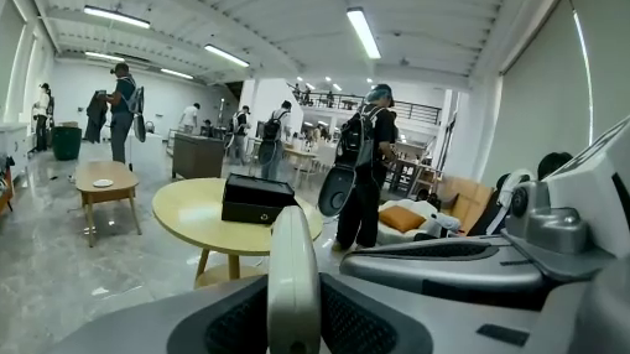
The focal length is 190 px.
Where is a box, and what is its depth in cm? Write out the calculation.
Pixel: (259, 198)
Endpoints: (223, 196), (298, 204)
Size in the image = sqrt((298 - 223)^2 + (204 - 196)^2) = 75 px
Physical size ≈ 28.1 cm
Distance from the camera = focal length * physical size / size in the image = 190 * 28.1 / 75 = 71.2 cm
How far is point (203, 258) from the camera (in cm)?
85.8
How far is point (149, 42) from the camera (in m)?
3.114
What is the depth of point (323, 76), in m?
4.329
